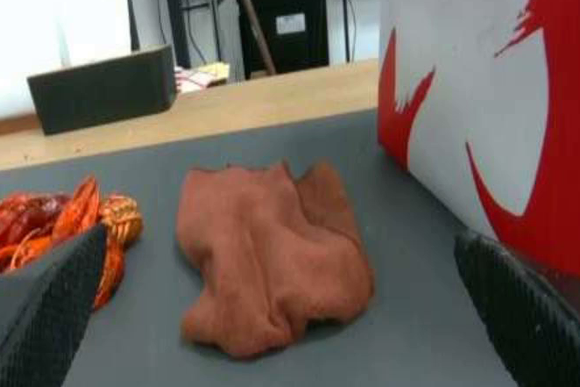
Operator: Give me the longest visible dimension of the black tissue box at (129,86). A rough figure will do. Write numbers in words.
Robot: twenty-four centimetres
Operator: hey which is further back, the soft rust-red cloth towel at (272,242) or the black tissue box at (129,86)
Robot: the black tissue box
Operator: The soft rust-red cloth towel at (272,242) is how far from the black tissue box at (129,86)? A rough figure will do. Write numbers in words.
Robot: fifty-two centimetres
